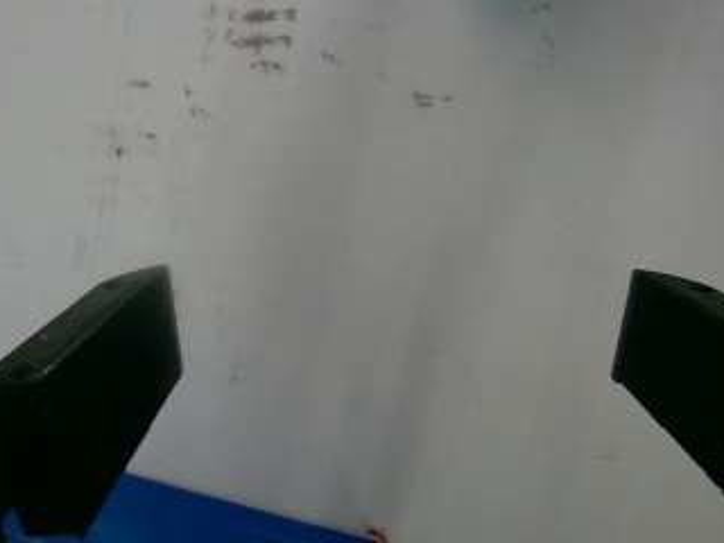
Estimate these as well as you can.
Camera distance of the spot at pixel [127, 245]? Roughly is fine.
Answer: Approximately 220mm
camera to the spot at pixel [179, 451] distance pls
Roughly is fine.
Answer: Approximately 220mm
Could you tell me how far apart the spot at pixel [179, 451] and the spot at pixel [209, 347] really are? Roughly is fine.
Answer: Approximately 50mm
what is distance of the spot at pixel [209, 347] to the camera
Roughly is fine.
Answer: Approximately 217mm
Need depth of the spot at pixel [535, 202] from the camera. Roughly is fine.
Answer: Approximately 202mm
